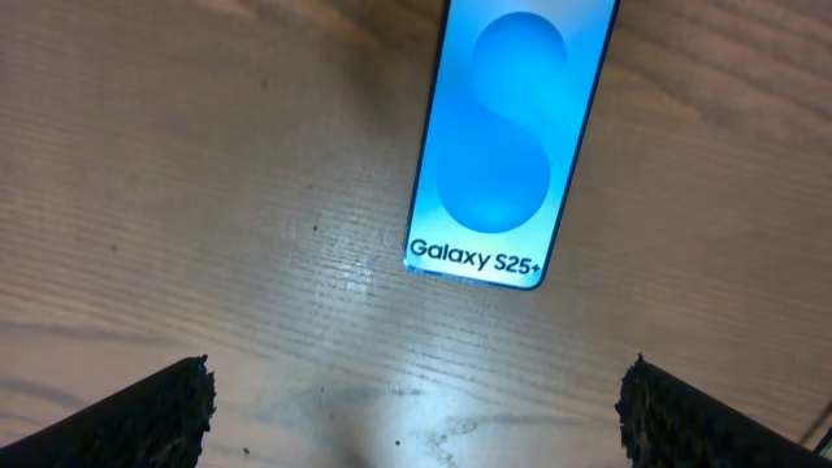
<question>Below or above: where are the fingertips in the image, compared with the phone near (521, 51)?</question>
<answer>Below.</answer>
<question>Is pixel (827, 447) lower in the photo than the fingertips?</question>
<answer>Yes.</answer>
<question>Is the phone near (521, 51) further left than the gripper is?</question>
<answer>No.</answer>
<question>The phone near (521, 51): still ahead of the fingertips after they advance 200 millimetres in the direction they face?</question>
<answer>No.</answer>
